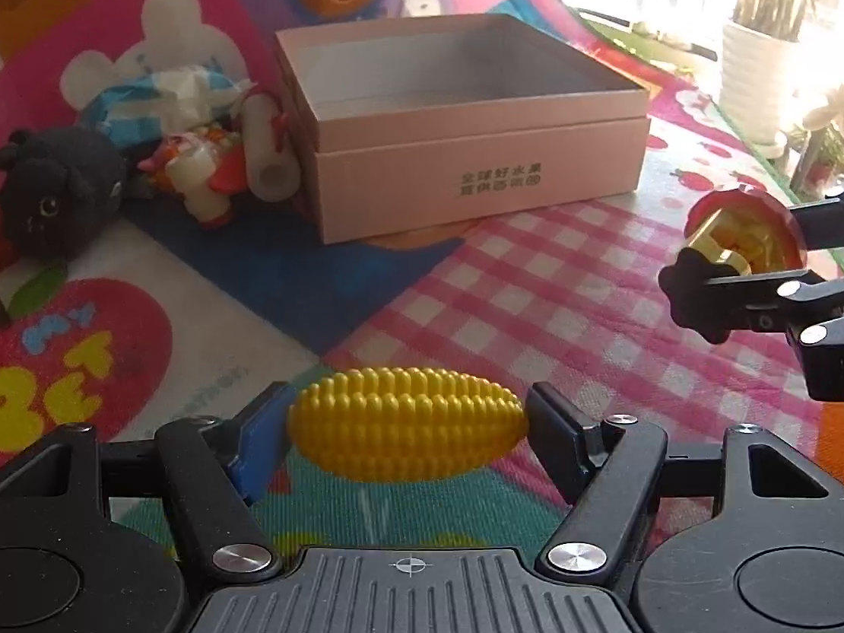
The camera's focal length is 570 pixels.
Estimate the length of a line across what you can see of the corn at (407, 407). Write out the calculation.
Actual span ≈ 2.8 cm
Endpoints: (407, 367), (407, 481)
Apparent span = 481 − 367 = 114 px
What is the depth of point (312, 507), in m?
0.174
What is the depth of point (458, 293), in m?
0.262
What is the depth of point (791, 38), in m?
1.289
